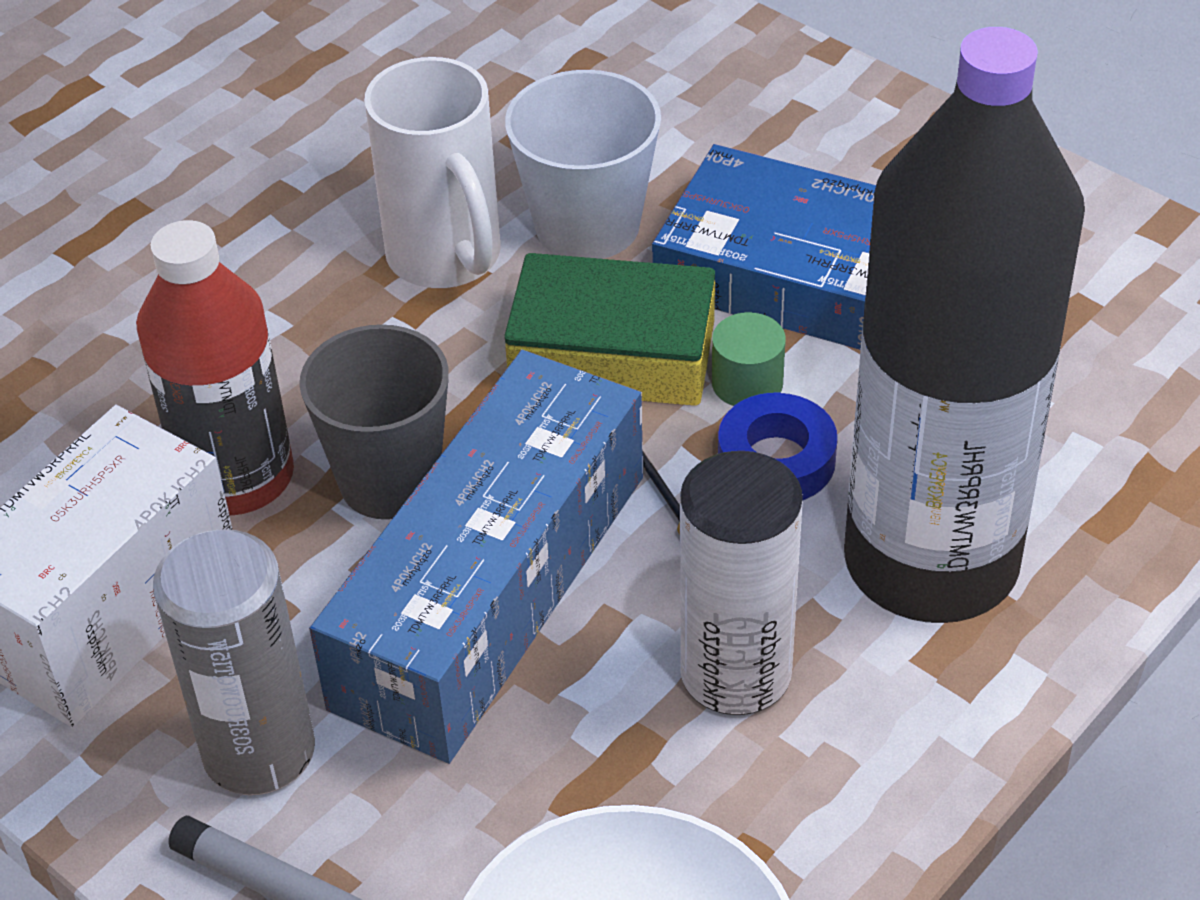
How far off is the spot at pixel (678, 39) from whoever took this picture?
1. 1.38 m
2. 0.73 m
1
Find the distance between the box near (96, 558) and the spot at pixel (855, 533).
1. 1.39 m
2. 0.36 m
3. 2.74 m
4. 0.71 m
2
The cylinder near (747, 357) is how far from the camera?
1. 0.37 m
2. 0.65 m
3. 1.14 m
3
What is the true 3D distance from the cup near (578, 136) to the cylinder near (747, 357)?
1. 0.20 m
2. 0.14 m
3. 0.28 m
1
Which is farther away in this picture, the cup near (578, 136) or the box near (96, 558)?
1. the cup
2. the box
1
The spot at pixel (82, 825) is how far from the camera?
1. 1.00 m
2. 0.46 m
1
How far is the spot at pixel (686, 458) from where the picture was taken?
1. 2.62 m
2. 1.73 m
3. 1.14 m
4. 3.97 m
3
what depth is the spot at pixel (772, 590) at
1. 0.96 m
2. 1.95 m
1
